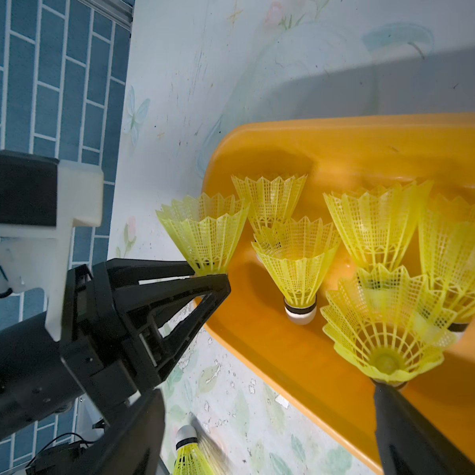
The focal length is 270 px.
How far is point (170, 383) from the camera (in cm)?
40.0
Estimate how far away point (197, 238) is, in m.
0.18
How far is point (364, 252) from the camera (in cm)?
16.9
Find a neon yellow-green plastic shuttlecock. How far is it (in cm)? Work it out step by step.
Location: (377, 215)
Edges: (377, 187), (389, 269)
Span in the image = sqrt((389 - 377)**2 + (269 - 187)**2) = 83 px
Physical span ~ 4.8 cm
Depth = focal length * physical span / span in the image = 270 * 4.8 / 83 = 15.6 cm
